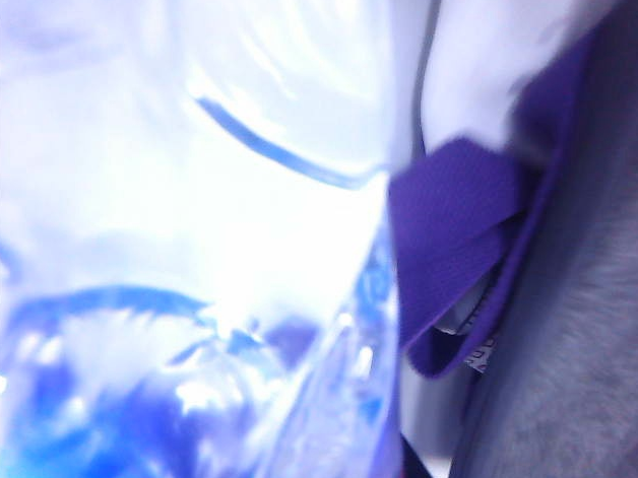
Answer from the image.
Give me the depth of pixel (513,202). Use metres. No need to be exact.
0.16 metres
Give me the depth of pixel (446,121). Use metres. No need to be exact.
0.16 metres
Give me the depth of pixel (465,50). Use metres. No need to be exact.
0.15 metres
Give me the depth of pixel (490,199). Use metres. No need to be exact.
0.16 metres
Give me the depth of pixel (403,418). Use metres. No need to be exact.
0.25 metres
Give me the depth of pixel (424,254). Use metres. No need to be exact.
0.17 metres
